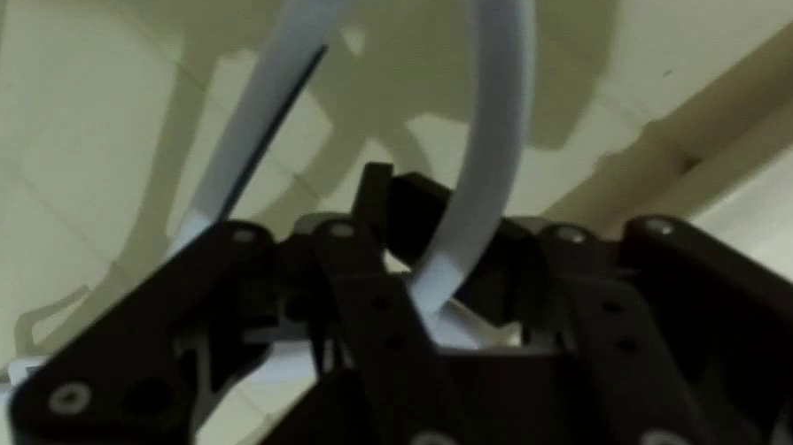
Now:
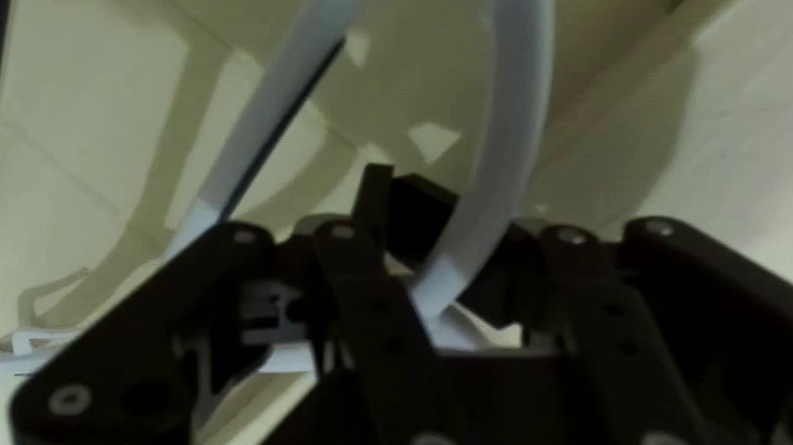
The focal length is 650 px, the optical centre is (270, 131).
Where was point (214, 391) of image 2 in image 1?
on the gripper
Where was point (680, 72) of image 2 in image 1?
hidden
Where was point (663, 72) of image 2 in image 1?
hidden
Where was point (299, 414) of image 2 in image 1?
on the gripper
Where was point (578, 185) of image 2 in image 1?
hidden
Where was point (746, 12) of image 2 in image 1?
[752, 188]
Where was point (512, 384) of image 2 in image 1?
on the gripper
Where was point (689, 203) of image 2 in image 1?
hidden
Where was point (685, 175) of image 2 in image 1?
hidden
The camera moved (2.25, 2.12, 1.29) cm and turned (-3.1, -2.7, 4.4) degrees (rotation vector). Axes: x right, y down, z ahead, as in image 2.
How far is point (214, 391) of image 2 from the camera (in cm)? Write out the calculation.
Match in image 1: it moves with the camera, so can't triangulate
Depth by eye ≈ 10.1 cm
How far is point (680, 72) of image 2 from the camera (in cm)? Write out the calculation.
Match in image 1: hidden, so can't triangulate
Depth by eye ≈ 14.4 cm
